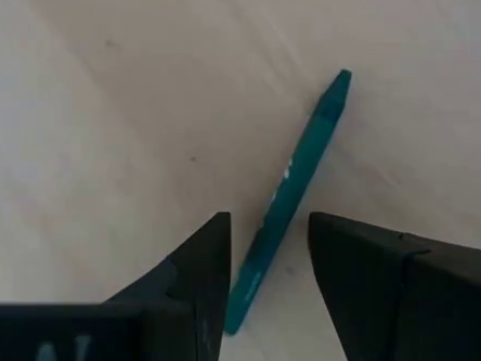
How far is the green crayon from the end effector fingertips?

About 0.4 inches straight-line.

